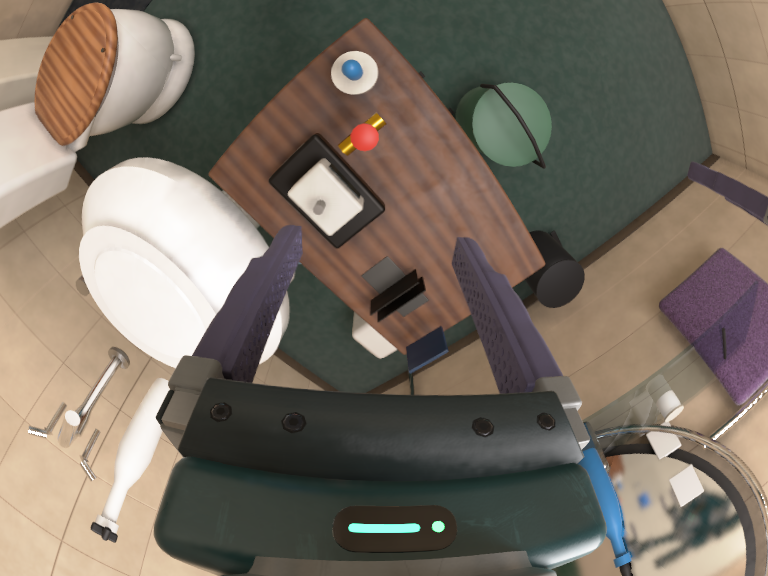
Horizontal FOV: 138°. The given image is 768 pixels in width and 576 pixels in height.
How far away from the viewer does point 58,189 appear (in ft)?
2.342

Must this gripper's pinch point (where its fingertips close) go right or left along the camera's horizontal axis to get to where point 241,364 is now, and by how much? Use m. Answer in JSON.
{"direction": "left", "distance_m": 0.038}

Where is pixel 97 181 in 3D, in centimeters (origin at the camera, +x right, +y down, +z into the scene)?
(-62.8, -23.3, 47.2)

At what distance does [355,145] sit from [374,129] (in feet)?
0.087

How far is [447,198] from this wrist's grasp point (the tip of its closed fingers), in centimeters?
43.0

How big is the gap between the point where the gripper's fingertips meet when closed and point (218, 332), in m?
0.100

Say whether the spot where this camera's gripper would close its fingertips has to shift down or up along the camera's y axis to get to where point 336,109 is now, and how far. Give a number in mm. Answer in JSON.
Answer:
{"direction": "up", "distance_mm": 271}

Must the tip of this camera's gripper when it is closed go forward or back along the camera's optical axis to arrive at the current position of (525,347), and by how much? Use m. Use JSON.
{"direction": "back", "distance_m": 0.074}

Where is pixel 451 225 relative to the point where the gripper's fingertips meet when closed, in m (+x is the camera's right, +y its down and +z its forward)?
(0.130, -0.095, 0.418)

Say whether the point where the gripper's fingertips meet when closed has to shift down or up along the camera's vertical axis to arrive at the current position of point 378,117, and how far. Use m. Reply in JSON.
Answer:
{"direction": "up", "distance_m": 0.202}

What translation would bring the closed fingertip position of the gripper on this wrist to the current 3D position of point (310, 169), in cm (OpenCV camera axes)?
(-11.5, -16.7, 31.2)

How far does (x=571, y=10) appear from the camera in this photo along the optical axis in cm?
87.2

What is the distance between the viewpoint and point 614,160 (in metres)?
1.267

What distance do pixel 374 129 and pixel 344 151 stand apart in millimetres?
111

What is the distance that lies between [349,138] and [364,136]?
0.109 metres

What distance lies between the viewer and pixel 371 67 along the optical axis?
1.301 feet

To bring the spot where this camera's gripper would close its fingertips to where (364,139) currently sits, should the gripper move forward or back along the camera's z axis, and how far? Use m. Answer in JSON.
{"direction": "forward", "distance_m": 0.136}

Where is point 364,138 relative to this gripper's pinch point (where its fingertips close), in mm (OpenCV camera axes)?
(-17, -130, 135)

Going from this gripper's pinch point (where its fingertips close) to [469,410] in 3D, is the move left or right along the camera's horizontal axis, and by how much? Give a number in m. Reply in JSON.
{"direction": "right", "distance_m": 0.020}

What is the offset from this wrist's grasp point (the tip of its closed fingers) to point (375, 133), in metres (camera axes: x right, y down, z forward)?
(-0.006, -0.138, 0.140)
